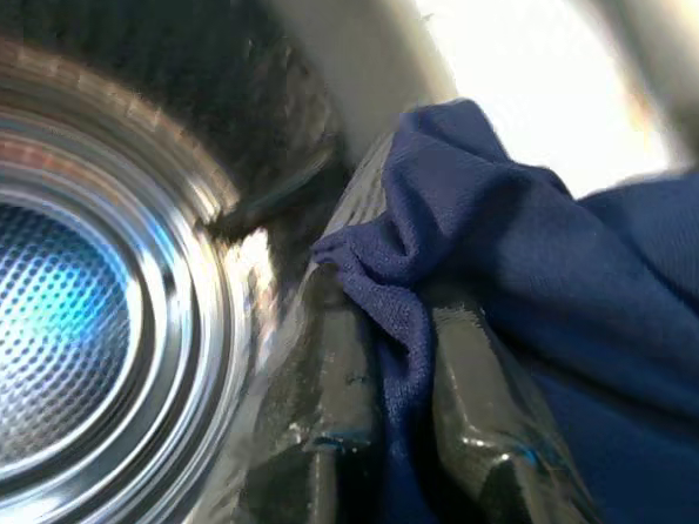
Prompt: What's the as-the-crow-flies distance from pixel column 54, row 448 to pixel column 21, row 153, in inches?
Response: Around 13.5 in, point to point.

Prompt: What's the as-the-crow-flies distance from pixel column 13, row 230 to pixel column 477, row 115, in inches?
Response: Around 24.5 in, point to point.

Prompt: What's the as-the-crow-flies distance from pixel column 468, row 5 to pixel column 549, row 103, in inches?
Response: Around 2.7 in, point to point.

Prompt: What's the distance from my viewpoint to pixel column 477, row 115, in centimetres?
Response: 10.1 cm.

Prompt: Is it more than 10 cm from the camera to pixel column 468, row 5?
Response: Yes.

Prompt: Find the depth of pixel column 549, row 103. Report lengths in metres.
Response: It's about 0.253 m away.

